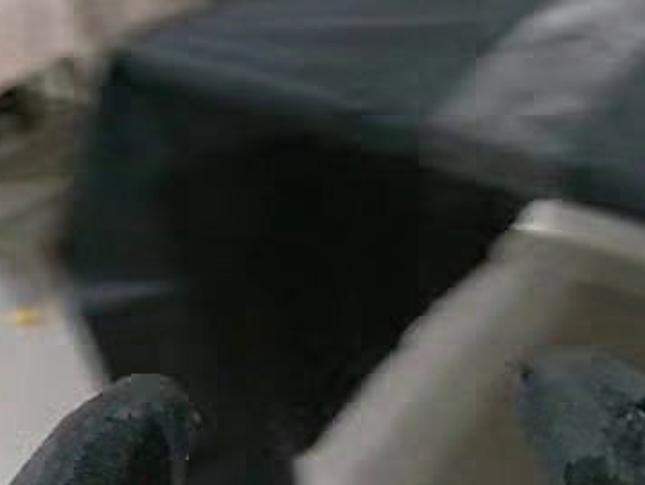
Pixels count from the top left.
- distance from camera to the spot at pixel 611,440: 2.9 inches
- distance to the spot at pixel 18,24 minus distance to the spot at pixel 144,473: 43.4 inches
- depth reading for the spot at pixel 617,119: 11.9 inches
